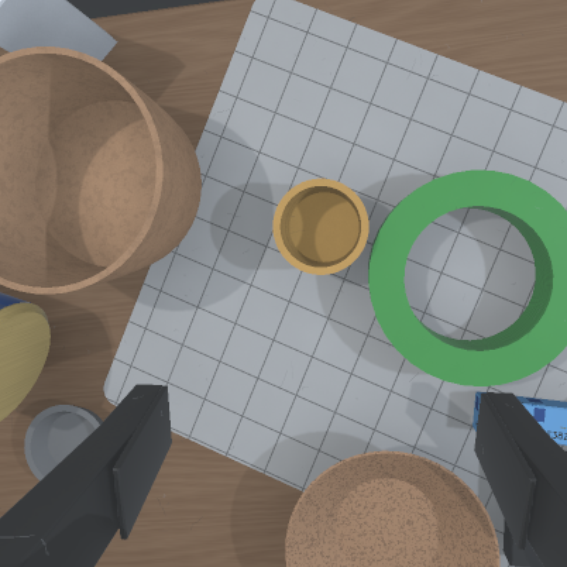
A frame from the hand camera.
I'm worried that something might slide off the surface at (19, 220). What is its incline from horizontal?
85 deg
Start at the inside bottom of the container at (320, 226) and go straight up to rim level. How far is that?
0.03 m
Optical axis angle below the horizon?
79 deg
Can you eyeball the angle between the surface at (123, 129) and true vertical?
90 deg
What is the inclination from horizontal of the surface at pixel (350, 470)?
42 deg
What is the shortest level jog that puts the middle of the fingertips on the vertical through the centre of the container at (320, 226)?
0.06 m
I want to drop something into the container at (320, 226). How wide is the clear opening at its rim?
0.04 m
